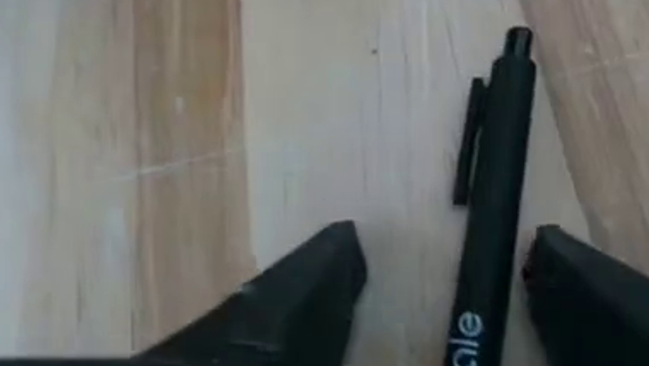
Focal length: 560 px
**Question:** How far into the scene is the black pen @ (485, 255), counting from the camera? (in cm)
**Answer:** 8.1 centimeters

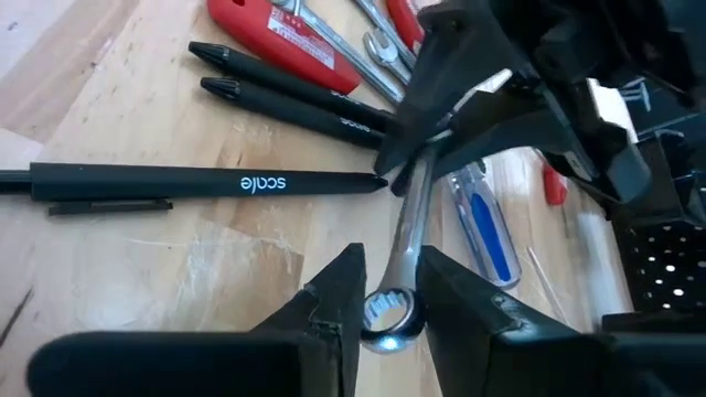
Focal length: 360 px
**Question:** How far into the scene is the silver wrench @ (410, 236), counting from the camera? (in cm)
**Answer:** 12.3 centimeters

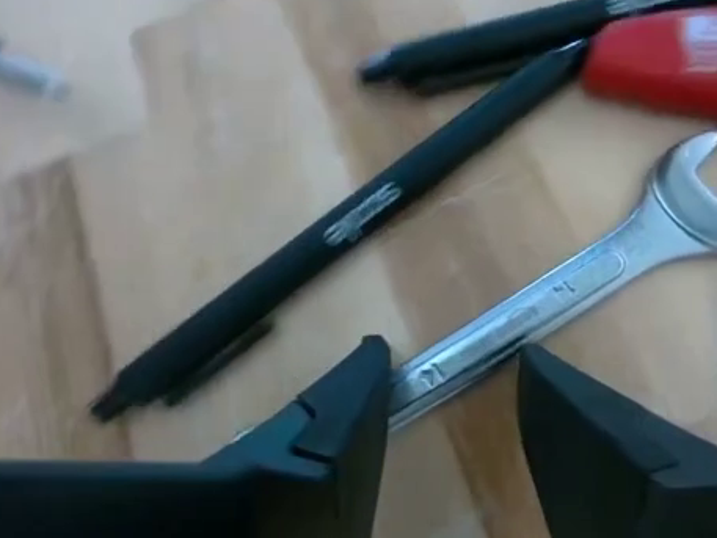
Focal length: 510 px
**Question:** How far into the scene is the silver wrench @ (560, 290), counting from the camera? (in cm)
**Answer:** 10.1 centimeters

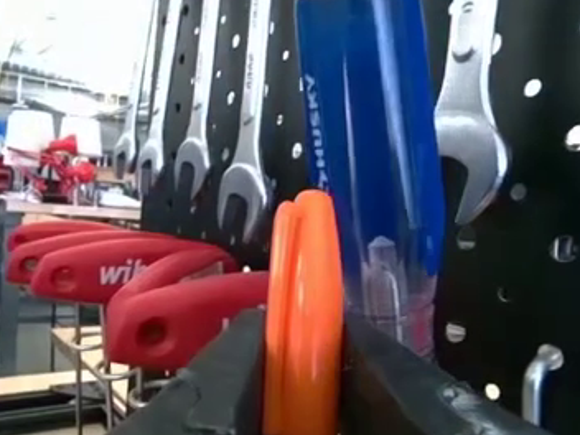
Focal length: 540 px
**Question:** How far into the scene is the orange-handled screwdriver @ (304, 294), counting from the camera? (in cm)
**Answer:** 9.1 centimeters

